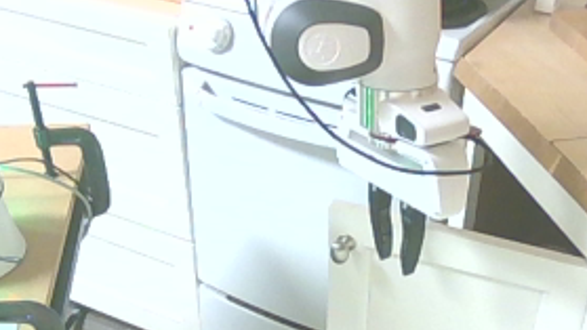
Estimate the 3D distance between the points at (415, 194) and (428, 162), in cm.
5.4
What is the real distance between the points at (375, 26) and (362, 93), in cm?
8.7
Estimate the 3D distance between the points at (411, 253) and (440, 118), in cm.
17.5
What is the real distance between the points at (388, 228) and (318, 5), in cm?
29.2
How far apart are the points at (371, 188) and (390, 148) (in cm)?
7.6
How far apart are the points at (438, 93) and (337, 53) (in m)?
0.129
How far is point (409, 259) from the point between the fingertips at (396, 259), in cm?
3.3
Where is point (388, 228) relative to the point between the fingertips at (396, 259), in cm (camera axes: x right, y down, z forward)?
-1.0, -3.7, -0.1
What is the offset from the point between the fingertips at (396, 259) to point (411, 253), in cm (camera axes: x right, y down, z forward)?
1.5, -0.6, -3.5
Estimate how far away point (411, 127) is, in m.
0.824
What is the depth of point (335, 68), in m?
0.796
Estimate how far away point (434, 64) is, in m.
0.846
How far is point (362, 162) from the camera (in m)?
0.946
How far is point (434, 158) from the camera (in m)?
0.825
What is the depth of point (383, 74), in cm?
83.0
